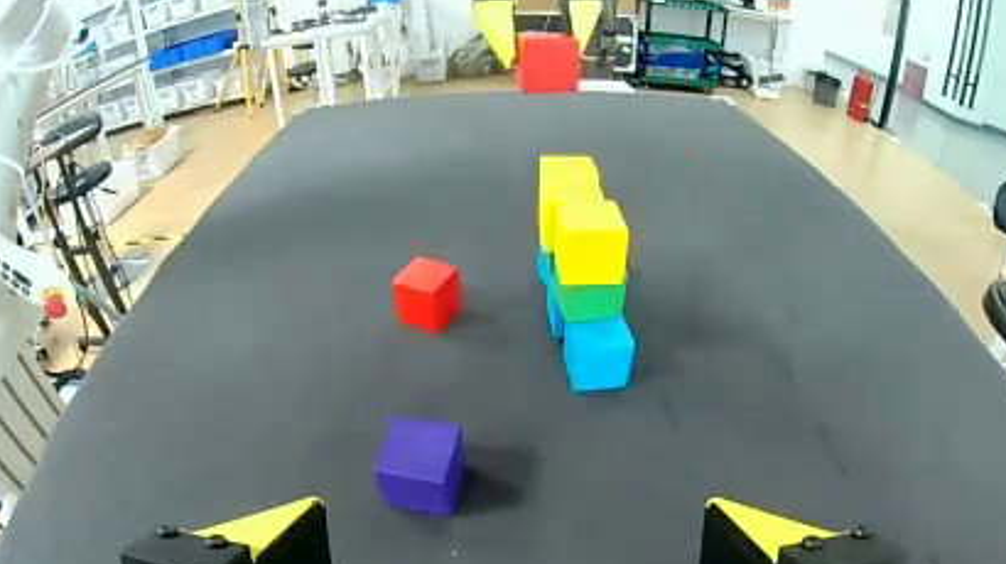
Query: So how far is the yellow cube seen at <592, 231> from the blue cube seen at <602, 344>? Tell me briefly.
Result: They're about 60 millimetres apart.
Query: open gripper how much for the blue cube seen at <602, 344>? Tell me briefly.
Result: Close to 35 millimetres.
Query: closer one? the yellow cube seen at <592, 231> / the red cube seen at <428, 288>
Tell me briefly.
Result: the yellow cube
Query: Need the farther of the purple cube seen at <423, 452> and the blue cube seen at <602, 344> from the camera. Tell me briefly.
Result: the blue cube
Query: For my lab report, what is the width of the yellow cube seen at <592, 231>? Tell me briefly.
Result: Somewhere near 33 millimetres.
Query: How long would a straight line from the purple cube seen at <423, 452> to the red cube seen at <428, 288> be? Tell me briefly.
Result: approx 114 millimetres
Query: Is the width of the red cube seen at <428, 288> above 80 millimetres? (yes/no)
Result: no
